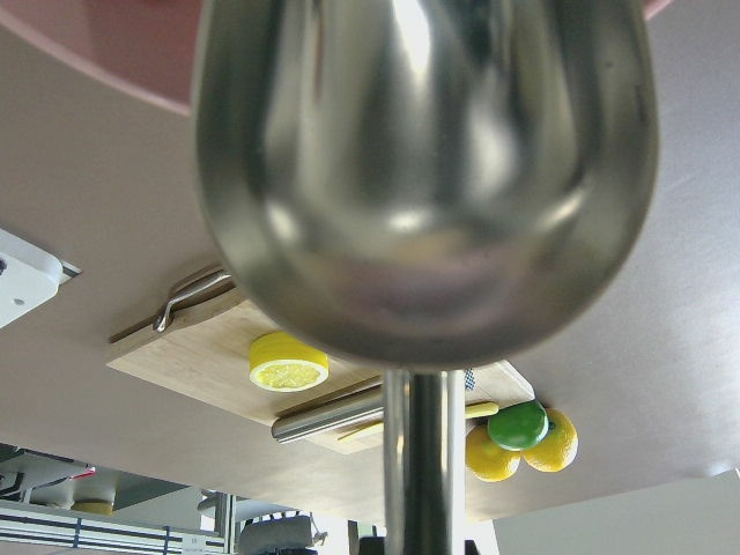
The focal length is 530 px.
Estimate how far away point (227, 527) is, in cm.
150.9
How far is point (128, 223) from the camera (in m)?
0.31
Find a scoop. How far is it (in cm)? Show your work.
Pixel: (428, 170)
Endpoints: (212, 232), (637, 232)
Size in pixels = 637 − 212 = 425 px
True size ≈ 10.2 cm
Depth = focal length × true size ÷ size in pixels = 530 × 10.2 ÷ 425 = 12.7 cm
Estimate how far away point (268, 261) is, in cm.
12.1
